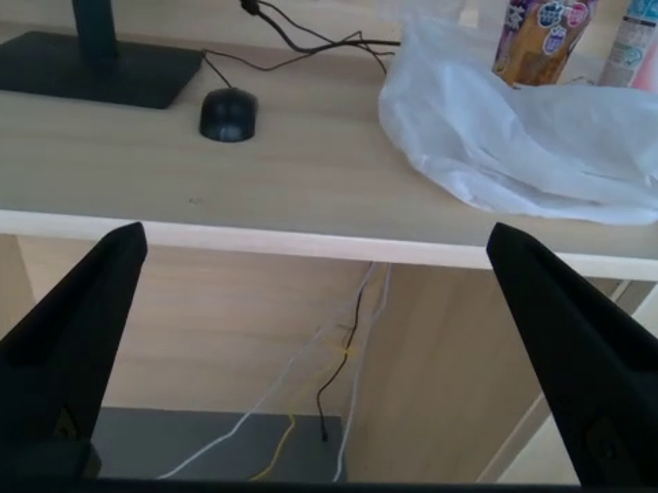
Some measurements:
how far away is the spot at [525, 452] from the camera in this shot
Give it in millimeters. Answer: 493 mm
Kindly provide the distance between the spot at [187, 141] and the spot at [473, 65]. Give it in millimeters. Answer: 242 mm
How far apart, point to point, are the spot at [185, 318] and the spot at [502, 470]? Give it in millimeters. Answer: 651 mm
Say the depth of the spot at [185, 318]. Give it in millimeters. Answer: 917 mm
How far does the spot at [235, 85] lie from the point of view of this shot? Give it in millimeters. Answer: 493 mm
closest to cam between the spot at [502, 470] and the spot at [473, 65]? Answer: the spot at [473, 65]
